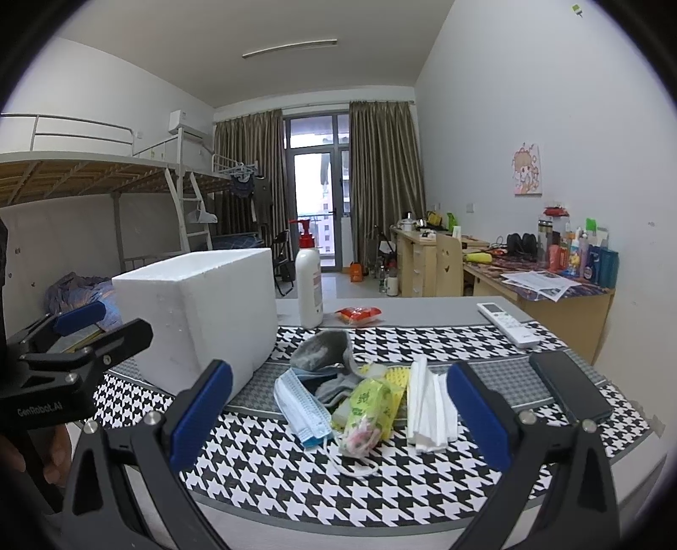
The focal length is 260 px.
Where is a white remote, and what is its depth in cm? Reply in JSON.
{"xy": [507, 323], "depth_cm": 39.8}
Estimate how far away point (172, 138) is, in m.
1.65
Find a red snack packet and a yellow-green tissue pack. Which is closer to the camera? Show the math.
Red snack packet: pixel (356, 314), depth ≈ 47.7 cm
Yellow-green tissue pack: pixel (370, 408), depth ≈ 20.1 cm
Comparison: 20.1 < 47.7
Closer to the camera: yellow-green tissue pack
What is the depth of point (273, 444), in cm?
21.6
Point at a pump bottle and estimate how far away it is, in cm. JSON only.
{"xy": [309, 284], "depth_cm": 45.4}
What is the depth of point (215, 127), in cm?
348.2
